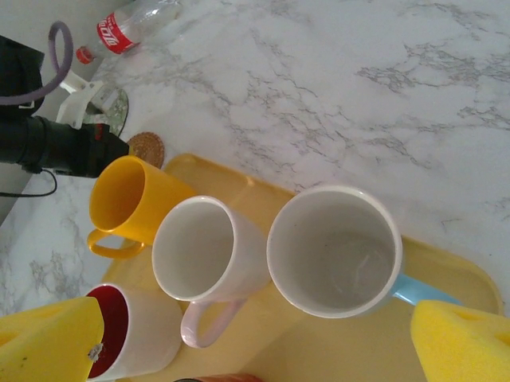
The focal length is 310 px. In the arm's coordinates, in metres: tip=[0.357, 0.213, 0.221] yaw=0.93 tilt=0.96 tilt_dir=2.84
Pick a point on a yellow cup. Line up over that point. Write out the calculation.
Yellow cup: pixel (133, 194)
Spot straight below the gripper: (365, 333)
Offset right in the picture ~ -0.223 m
Offset up in the picture ~ 0.145 m
Picture right, in the arm's axes = (cos(yaw), sin(yaw)) = (cos(0.93), sin(0.93)) = (0.598, 0.802)
Picture up, in the arm's axes = (-sin(yaw), cos(yaw)) = (-0.802, 0.598)
Move = offset right * picture right + offset up * picture up = -0.223 * (0.598, 0.802) + 0.145 * (-0.802, 0.598) = (-0.250, -0.092) m
Target = tip + move = (0.357, 0.213) + (-0.250, -0.092) = (0.107, 0.121) m
Length of the move = sqrt((-0.250)**2 + (-0.092)**2) = 0.266 m
Already lined up (within 0.02 m)? 0.266 >= 0.02, so no
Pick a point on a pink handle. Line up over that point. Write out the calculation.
Pink handle: pixel (194, 313)
Spot straight below the gripper: (365, 333)
Offset right in the picture ~ -0.109 m
Offset up in the picture ~ 0.012 m
Picture right, in the arm's axes = (cos(yaw), sin(yaw)) = (cos(0.93), sin(0.93)) = (0.598, 0.802)
Picture up, in the arm's axes = (-sin(yaw), cos(yaw)) = (-0.802, 0.598)
Move = offset right * picture right + offset up * picture up = -0.109 * (0.598, 0.802) + 0.012 * (-0.802, 0.598) = (-0.075, -0.080) m
Target = tip + move = (0.357, 0.213) + (-0.075, -0.080) = (0.282, 0.133) m
Length of the move = sqrt((-0.075)**2 + (-0.080)**2) = 0.110 m
Already lined up (within 0.02 m)? 0.110 >= 0.02, so no
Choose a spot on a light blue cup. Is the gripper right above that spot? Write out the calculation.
Light blue cup: pixel (335, 254)
Spot straight below the gripper: (365, 333)
Offset right in the picture ~ -0.015 m
Offset up in the picture ~ 0.065 m
Picture right, in the arm's axes = (cos(yaw), sin(yaw)) = (cos(0.93), sin(0.93)) = (0.598, 0.802)
Picture up, in the arm's axes = (-sin(yaw), cos(yaw)) = (-0.802, 0.598)
Move = offset right * picture right + offset up * picture up = -0.015 * (0.598, 0.802) + 0.065 * (-0.802, 0.598) = (-0.061, 0.027) m
Target = tip + move = (0.357, 0.213) + (-0.061, 0.027) = (0.296, 0.240) m
Length of the move = sqrt((-0.061)**2 + 0.027**2) = 0.067 m
Lined up (within 0.02 m)? 0.067 >= 0.02, so no
